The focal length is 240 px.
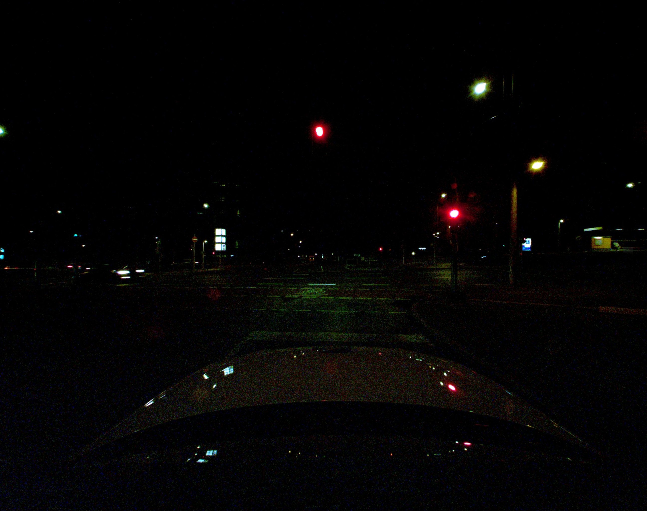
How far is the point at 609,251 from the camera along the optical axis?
97.8ft

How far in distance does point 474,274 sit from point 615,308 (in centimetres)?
1242

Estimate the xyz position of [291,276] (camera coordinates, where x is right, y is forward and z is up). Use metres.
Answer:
(-2.77, 18.45, -1.70)

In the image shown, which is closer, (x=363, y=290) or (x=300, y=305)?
(x=300, y=305)

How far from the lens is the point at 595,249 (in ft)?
105

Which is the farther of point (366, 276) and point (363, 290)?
point (366, 276)

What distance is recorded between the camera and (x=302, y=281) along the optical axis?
1482 centimetres

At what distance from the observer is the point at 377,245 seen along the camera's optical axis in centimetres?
5132

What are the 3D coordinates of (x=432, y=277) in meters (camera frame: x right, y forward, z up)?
(7.15, 16.49, -1.58)

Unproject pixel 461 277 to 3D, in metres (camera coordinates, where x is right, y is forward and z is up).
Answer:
(8.99, 16.34, -1.53)

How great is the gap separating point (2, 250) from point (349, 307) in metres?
88.8

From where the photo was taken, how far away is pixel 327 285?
43.0 ft

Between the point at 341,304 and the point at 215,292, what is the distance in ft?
19.3

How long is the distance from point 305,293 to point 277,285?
11.9 feet

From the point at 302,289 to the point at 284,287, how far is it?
4.22 ft

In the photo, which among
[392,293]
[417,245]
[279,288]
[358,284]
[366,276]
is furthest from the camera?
[417,245]

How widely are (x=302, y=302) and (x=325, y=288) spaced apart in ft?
12.3

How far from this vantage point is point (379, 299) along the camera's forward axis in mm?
8704

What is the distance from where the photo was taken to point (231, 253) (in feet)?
197

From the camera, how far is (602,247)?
31775 mm

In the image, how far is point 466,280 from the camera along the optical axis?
14627 mm

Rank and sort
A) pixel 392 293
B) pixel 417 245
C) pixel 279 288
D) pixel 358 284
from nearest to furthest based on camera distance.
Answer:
pixel 392 293, pixel 279 288, pixel 358 284, pixel 417 245

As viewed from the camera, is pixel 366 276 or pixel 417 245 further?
pixel 417 245
